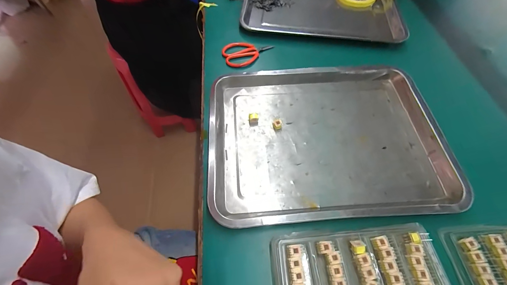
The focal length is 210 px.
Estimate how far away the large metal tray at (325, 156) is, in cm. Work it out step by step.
Opposite edges: (208, 206), (472, 187)
Real span ≈ 44.9 cm
Apparent span = √((472 - 208)² + (206 - 187)²) = 265 px
Distance from the camera = focal length × real span / apparent span = 210 × 44.9 / 265 = 35.6 cm
